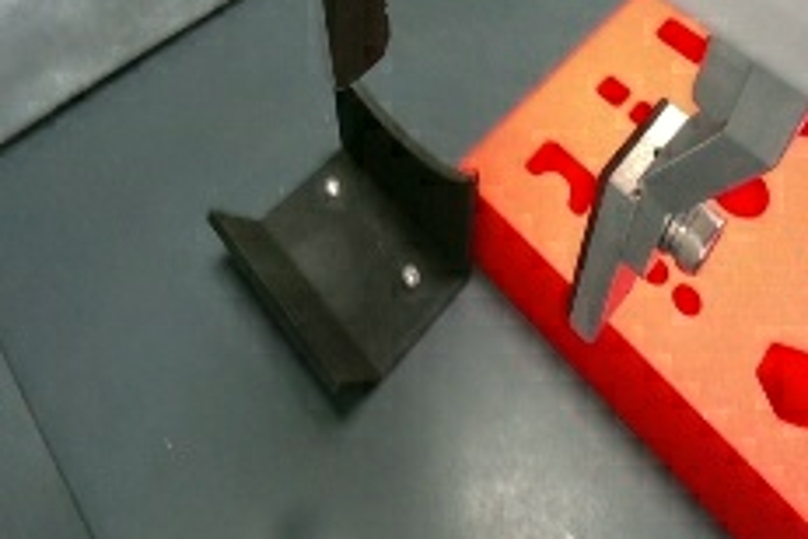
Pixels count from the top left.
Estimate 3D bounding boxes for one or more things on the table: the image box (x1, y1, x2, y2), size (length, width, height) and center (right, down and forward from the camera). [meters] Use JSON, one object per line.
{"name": "black metal bracket", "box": [210, 88, 476, 392], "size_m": [0.117, 0.106, 0.059], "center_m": [-0.036, -0.013, 0.325]}

